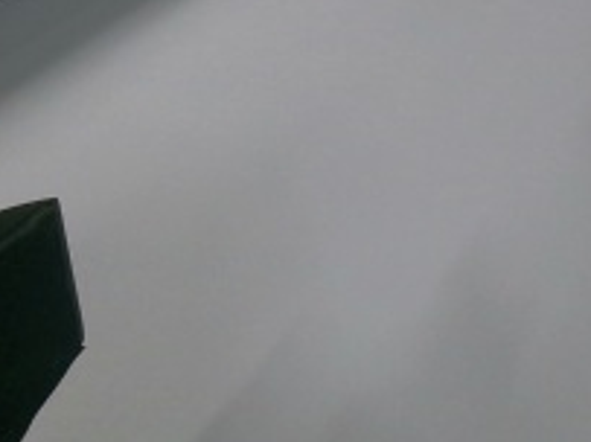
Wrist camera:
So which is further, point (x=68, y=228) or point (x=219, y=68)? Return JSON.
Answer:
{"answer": "point (x=219, y=68)"}
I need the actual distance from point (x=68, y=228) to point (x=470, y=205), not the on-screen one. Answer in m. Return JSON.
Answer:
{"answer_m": 0.106}
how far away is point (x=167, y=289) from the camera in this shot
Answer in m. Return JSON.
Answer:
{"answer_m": 0.155}
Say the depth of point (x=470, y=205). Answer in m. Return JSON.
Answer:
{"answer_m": 0.168}
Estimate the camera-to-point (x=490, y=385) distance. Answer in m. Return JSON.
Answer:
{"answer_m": 0.138}
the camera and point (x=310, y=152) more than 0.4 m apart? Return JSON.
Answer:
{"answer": false}
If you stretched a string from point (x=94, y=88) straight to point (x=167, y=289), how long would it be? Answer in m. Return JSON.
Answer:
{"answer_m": 0.076}
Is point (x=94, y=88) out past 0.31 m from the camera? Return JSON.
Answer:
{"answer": false}
